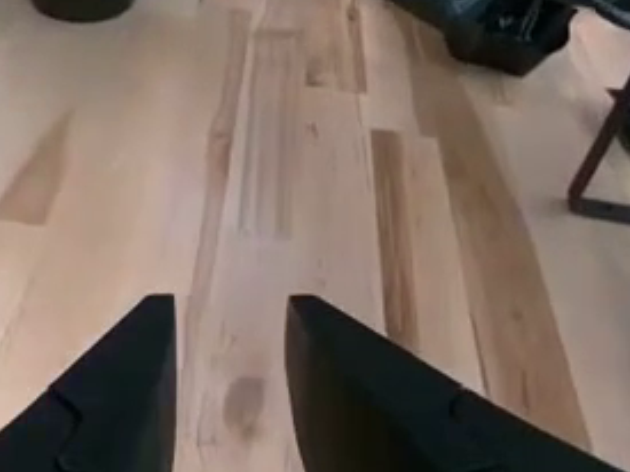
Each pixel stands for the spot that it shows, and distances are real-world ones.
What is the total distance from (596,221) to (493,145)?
0.260ft

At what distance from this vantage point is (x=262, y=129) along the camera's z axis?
0.482 meters

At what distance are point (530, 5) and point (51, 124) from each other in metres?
0.340

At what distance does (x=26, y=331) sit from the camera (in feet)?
1.105

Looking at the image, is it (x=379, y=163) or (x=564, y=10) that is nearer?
(x=379, y=163)

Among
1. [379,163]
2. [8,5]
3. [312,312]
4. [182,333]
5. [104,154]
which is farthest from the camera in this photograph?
[8,5]

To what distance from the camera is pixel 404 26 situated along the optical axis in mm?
609

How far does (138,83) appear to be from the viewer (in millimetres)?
493

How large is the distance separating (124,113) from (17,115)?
6.9 centimetres

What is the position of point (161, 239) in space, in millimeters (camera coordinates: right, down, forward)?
(-83, 2, 395)

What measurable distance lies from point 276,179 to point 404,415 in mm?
382

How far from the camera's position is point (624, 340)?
0.409 meters

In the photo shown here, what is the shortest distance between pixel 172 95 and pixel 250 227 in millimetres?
133

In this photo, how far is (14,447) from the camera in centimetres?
6.0

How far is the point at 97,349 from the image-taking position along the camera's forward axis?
81 millimetres

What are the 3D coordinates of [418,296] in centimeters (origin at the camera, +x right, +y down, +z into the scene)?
(5.1, 3.1, 40.4)

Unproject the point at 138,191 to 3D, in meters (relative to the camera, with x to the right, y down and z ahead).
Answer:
(-0.102, -0.026, 0.420)

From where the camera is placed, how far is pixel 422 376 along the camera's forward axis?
81mm

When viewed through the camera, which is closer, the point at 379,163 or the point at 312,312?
the point at 312,312

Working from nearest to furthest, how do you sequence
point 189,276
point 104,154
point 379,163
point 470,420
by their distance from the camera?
point 470,420, point 189,276, point 104,154, point 379,163

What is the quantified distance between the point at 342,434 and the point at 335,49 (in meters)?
0.510

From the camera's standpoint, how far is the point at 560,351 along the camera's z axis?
396mm

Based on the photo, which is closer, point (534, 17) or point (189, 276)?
point (189, 276)
